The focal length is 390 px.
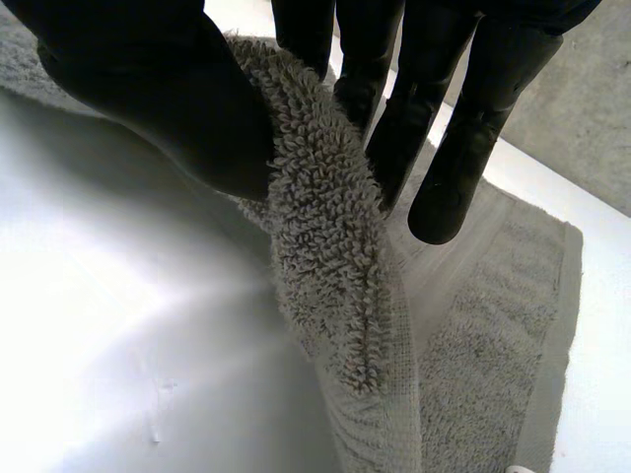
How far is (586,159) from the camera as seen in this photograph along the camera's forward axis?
54.0cm

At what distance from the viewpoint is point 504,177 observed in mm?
469

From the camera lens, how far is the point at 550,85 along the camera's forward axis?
54.9 cm

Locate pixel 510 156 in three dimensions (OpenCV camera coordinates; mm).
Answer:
(281, -109, 547)

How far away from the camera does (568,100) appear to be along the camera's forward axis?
1.765ft

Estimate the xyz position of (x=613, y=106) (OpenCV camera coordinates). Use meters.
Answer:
(0.396, -0.166, 0.505)

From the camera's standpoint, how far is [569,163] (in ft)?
1.817

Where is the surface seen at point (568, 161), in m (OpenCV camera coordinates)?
(0.369, -0.104, 0.554)

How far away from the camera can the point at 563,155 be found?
0.557m

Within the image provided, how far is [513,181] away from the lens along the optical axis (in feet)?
1.532

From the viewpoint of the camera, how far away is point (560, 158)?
0.560 meters

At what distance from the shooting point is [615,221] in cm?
48.3

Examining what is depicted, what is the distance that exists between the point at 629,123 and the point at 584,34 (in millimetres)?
132
